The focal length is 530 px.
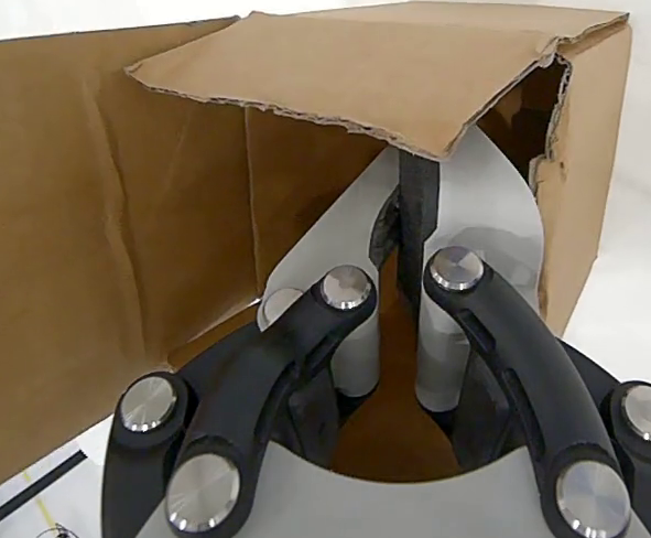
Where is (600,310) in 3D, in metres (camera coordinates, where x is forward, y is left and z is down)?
(0.186, -0.095, 0.018)

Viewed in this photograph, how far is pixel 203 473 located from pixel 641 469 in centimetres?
5.2

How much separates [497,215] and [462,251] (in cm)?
1.1

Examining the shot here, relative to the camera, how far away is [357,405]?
103mm

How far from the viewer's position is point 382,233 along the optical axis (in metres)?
0.108

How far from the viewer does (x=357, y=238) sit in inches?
3.94

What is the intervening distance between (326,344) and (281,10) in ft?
0.578

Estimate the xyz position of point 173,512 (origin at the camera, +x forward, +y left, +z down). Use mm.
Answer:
(65, 16, 25)

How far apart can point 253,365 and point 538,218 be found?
0.051m

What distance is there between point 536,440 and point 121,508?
0.049 metres

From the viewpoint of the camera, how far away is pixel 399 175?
0.111m

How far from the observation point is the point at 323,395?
89 mm

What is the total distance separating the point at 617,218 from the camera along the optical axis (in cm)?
16.6

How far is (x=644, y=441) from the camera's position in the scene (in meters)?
0.068

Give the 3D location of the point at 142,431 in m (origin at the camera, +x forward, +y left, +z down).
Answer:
(0.078, 0.024, 0.020)

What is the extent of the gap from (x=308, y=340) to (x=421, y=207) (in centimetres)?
3.4

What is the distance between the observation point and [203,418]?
73mm

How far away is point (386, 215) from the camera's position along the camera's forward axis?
0.107 m

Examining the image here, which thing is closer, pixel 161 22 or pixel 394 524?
pixel 394 524
